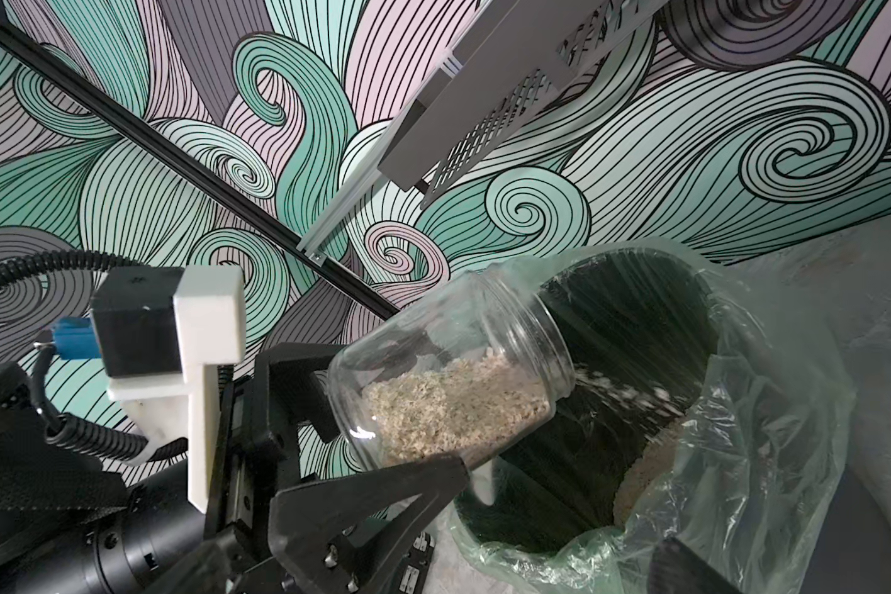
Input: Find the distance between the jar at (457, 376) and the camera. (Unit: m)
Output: 0.20 meters.
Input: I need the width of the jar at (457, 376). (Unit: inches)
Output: 4 inches.
